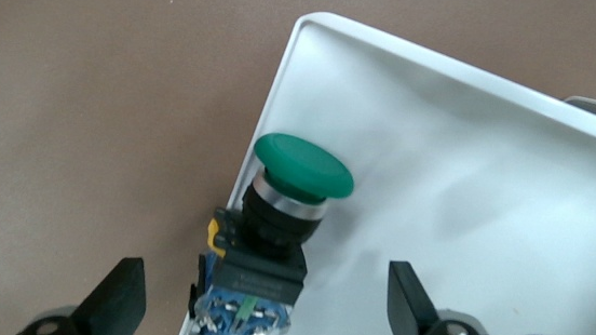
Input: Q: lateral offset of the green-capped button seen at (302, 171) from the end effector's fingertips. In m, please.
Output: 0.013 to the right
